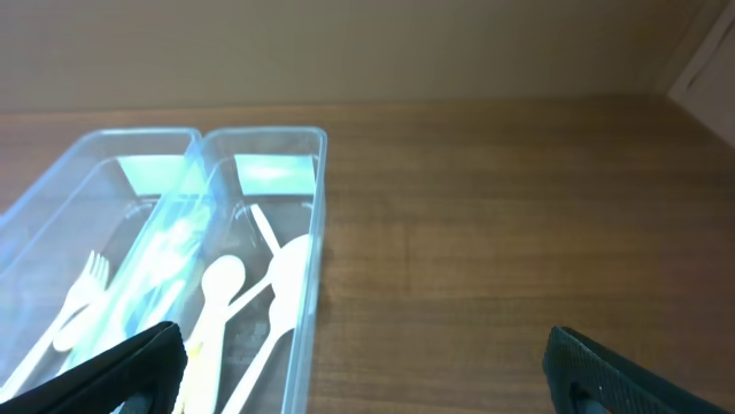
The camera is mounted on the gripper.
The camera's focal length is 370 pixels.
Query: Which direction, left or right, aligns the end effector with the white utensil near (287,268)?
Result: Left
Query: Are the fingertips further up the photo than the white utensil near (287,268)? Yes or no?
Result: No
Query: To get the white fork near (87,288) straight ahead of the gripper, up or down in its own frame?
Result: Down
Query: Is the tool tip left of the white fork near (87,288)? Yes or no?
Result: No
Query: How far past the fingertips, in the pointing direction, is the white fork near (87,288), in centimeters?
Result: Around 23.0 centimeters
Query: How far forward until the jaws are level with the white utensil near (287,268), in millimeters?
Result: Around 239 millimeters
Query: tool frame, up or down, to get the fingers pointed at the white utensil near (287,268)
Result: Down
